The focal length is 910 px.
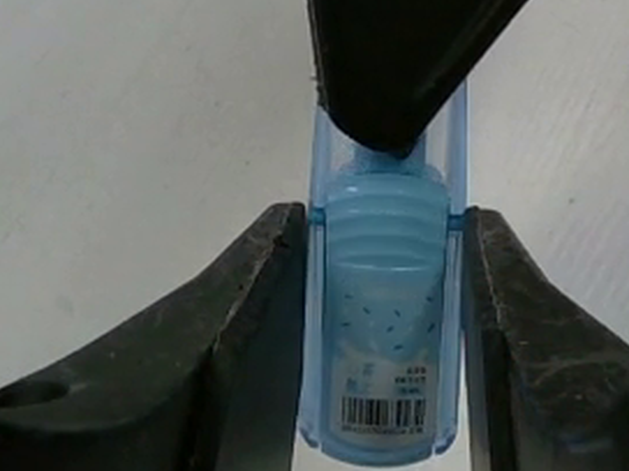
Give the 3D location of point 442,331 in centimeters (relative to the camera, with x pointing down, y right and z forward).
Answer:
(1.5, 2.0, 14.2)

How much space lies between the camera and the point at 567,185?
330mm

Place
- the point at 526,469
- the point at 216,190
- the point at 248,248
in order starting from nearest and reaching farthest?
the point at 526,469, the point at 248,248, the point at 216,190

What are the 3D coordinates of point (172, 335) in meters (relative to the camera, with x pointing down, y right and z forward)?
(0.010, -0.014, 0.094)

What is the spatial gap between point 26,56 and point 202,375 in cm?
35.6

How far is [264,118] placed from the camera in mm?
370

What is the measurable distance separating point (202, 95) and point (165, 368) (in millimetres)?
306

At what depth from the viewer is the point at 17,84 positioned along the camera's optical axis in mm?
405

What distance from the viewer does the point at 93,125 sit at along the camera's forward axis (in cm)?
38.9

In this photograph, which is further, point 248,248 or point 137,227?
point 137,227

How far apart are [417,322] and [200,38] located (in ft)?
0.90

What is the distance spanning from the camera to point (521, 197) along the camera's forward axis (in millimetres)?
333

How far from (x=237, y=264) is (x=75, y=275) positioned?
0.27 meters

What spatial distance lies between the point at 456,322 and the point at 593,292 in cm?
19.1

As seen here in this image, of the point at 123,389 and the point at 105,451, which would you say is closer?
the point at 105,451

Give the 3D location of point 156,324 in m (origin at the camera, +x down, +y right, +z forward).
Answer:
(0.009, -0.016, 0.099)

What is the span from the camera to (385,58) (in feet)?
0.41

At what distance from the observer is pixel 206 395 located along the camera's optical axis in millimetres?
84

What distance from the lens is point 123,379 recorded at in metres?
0.08

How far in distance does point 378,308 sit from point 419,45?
4.1 centimetres

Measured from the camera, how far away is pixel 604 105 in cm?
33.5

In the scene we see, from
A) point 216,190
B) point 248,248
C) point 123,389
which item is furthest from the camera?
point 216,190

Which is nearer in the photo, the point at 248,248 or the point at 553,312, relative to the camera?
the point at 553,312
